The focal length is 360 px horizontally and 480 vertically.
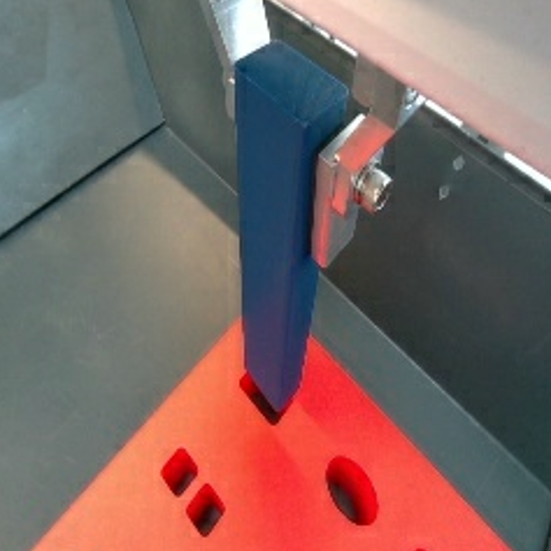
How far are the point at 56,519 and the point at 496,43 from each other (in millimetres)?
319

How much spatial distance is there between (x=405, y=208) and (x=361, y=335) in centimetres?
10.0

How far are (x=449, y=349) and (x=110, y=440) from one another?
11.30 inches

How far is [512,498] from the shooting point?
289 mm

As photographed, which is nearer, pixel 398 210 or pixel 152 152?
pixel 398 210

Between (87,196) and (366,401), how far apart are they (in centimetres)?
32.7

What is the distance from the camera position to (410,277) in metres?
0.315

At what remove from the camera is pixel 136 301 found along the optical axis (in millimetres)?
341

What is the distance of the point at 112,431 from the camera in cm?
28.7

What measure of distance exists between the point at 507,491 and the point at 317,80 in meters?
0.305

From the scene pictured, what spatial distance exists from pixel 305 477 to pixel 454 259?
0.565 feet

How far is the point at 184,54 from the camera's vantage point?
394 mm

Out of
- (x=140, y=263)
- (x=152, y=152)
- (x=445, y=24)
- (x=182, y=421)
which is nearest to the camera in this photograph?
(x=445, y=24)

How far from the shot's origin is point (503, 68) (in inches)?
2.42

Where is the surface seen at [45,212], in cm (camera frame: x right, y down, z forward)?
(-24.1, -4.9, 37.8)

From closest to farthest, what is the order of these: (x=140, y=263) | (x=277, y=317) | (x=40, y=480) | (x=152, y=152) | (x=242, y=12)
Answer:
1. (x=242, y=12)
2. (x=277, y=317)
3. (x=40, y=480)
4. (x=140, y=263)
5. (x=152, y=152)

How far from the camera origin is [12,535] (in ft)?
0.823

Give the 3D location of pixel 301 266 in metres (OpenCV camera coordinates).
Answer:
(0.011, -0.003, 0.150)

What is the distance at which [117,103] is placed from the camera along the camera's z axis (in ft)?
1.373

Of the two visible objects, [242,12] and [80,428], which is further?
[80,428]

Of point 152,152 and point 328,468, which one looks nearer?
point 328,468

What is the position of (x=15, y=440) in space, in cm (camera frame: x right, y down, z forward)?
(-20.1, 9.6, 27.8)

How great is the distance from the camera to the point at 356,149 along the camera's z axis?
0.370ft
